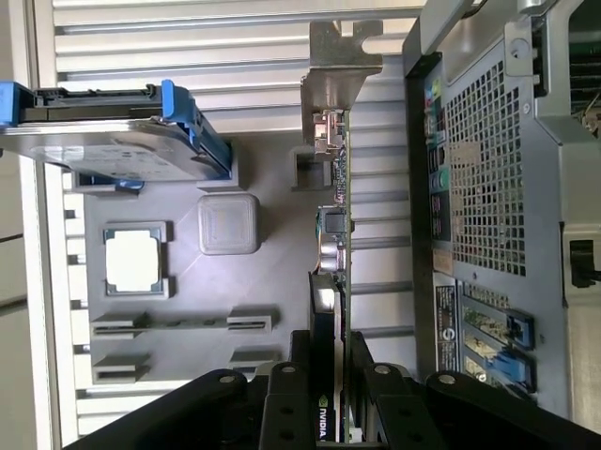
Query: How far is the silver hard drive located at column 102, row 154 to the square metal-topped processor chip located at column 134, row 261?
(1) 3.1 inches
(2) 4.5 inches
(3) 6.5 inches
Result: 2
Query: Is the gpu located at column 334, row 235 nearer the camera than the square metal-topped processor chip located at column 134, row 261, or is it the reverse?
(1) the gpu
(2) the square metal-topped processor chip
Result: 1
Query: Verify: pixel column 496, row 60 has smaller depth from the camera than the bent silver bracket located at column 338, row 74.
(1) Yes
(2) No
Result: 2
Query: How far off is pixel column 377, row 110 from whoever took this picture?
(1) 6.5 inches
(2) 12.5 inches
Result: 2
Query: Along the viewing direction, how far away is the silver hard drive located at column 102, row 154?
(1) 8.2 inches
(2) 16.2 inches
(3) 31.7 inches
Result: 1
